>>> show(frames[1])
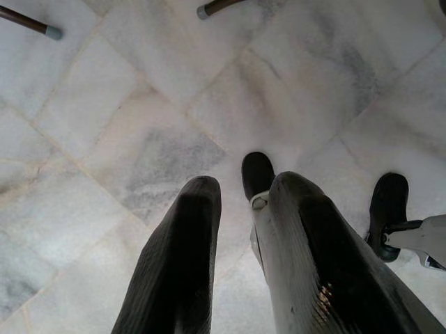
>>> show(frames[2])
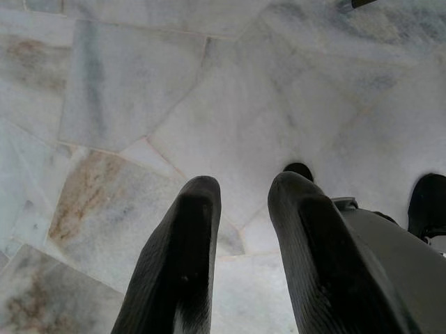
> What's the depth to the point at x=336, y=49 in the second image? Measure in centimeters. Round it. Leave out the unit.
63
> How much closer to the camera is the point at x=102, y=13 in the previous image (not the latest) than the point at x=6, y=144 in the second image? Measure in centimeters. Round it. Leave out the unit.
14
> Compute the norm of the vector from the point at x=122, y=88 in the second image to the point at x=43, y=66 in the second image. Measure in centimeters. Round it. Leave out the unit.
24
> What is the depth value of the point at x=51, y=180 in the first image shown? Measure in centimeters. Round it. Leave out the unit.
68
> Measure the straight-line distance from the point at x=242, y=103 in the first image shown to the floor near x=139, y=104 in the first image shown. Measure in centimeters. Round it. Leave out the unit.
24
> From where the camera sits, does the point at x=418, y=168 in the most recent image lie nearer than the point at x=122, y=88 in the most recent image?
Yes
